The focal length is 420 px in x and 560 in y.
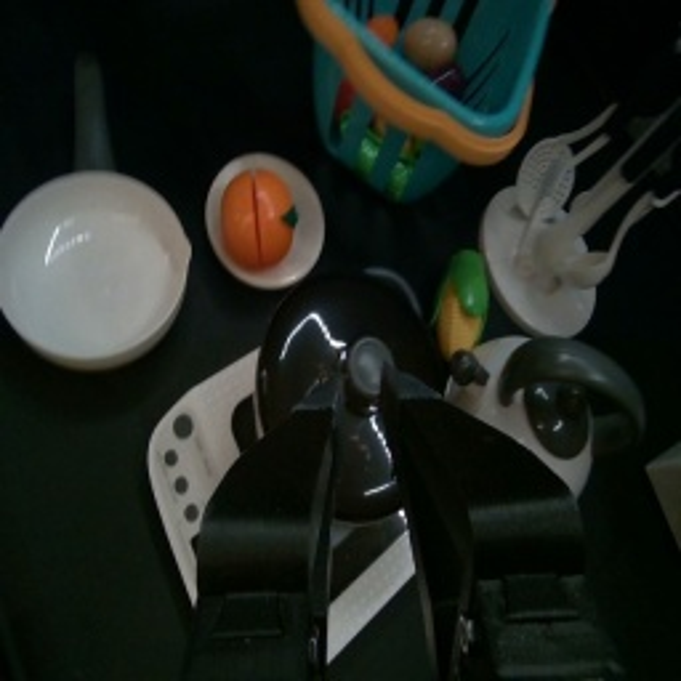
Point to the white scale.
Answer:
[227, 466]

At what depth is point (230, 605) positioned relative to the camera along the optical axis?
0.231 ft

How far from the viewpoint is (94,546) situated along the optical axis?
0.861 ft

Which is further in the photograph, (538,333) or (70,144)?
(538,333)

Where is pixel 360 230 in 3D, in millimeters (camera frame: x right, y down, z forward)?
(17, -78, 401)

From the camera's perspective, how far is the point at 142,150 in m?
0.363

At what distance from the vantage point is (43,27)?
376 mm

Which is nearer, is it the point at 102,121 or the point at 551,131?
the point at 102,121

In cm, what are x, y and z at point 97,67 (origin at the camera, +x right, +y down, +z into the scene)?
(-20.3, -16.8, 34.3)

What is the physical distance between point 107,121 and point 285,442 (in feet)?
1.101

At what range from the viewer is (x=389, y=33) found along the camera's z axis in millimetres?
468

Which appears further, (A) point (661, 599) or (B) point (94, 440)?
(A) point (661, 599)

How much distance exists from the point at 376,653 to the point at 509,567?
257mm

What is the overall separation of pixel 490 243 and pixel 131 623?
1.282ft

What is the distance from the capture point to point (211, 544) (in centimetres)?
7.1

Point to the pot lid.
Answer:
(301, 368)

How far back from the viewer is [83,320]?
296 mm

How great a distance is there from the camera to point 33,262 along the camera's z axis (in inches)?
11.31

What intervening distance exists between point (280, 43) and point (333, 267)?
0.697 feet
